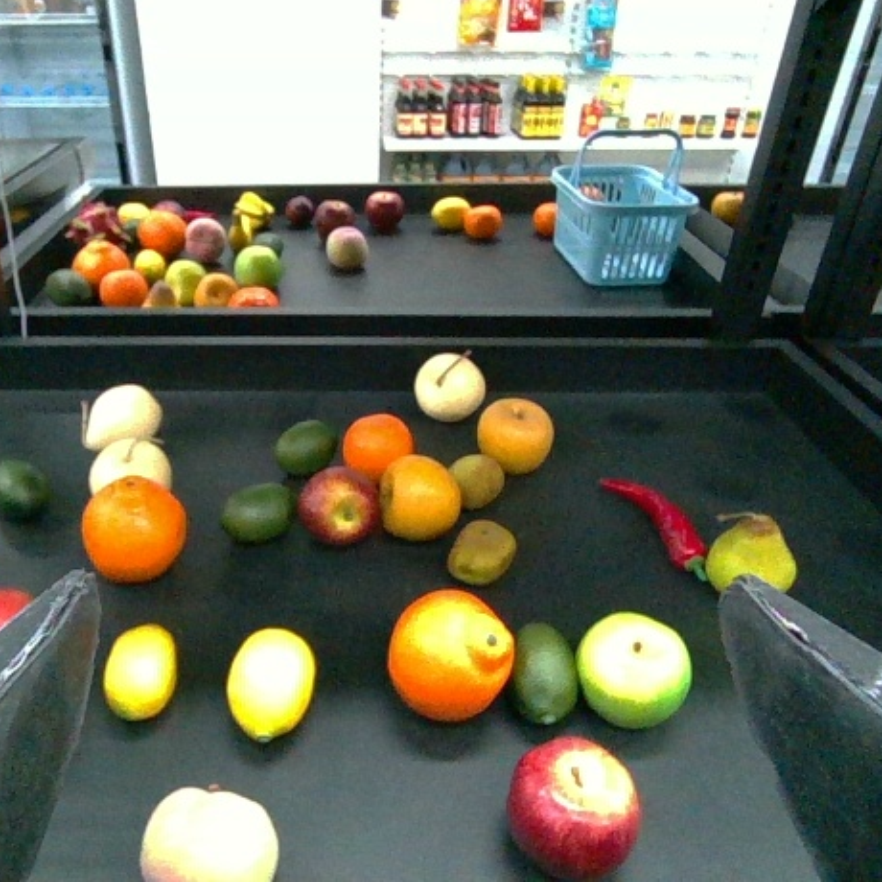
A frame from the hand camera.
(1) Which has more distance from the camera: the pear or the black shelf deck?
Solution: The farther one is the black shelf deck.
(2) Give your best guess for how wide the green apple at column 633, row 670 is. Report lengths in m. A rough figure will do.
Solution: Roughly 0.08 m.
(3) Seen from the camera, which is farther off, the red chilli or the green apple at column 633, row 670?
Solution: The red chilli is the farther one.
